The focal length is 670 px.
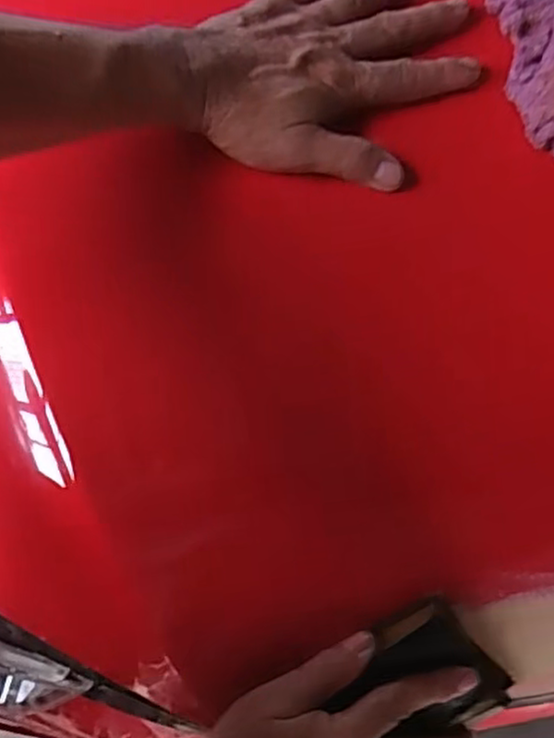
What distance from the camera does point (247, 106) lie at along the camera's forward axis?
1.359 ft

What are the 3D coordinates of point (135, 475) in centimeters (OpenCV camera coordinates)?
(-10.9, 8.4, 51.7)

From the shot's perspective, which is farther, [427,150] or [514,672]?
[427,150]

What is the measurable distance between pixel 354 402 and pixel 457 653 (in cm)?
19.1

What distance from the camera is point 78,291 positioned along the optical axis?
487mm

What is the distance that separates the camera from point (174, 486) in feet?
1.70

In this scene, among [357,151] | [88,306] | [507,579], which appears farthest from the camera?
[88,306]

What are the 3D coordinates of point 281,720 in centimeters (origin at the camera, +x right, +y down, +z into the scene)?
(0.2, 19.3, 34.5)

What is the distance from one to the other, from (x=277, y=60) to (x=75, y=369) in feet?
0.81

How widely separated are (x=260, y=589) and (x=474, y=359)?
0.674 feet

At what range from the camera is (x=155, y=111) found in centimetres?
41.3

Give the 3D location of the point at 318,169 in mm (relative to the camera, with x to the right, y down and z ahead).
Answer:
(25, -117, 426)

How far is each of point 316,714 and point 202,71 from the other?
366 millimetres

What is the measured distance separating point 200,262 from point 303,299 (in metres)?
0.07

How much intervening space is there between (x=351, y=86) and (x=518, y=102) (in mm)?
107

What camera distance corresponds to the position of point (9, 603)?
16.27 inches

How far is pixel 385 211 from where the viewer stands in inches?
17.35

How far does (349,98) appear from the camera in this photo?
432mm

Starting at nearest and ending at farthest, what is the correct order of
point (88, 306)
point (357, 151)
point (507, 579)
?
point (507, 579), point (357, 151), point (88, 306)

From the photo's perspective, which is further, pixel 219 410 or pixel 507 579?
pixel 219 410

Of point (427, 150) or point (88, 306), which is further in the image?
point (88, 306)

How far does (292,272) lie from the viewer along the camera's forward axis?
0.48 metres

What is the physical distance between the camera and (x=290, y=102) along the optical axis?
1.357 feet
